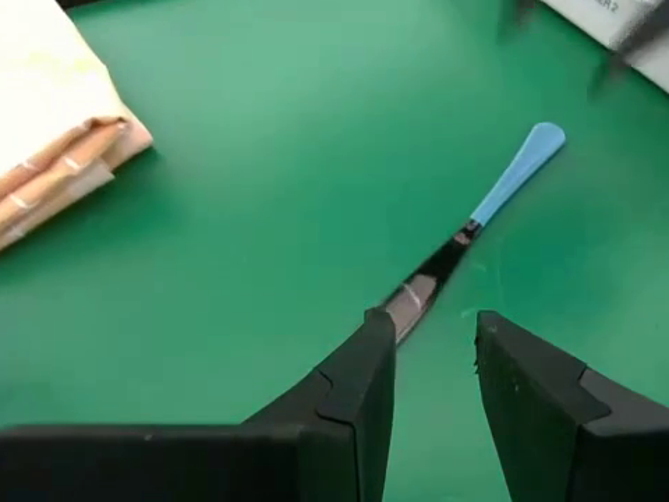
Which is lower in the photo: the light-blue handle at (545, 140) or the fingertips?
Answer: The fingertips
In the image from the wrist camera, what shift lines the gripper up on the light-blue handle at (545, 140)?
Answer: Right by 0.090 metres; up by 0.027 metres
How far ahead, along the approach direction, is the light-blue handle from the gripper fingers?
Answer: 0.203 metres
